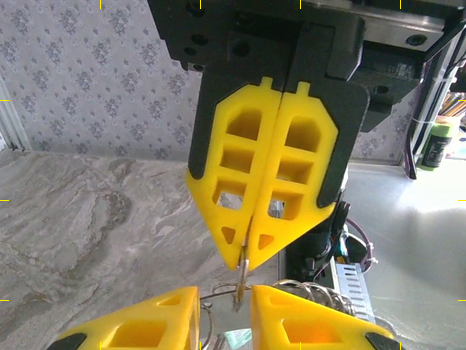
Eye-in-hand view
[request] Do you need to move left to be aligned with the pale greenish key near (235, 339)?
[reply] no
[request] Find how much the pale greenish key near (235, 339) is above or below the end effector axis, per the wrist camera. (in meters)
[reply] down 0.276 m
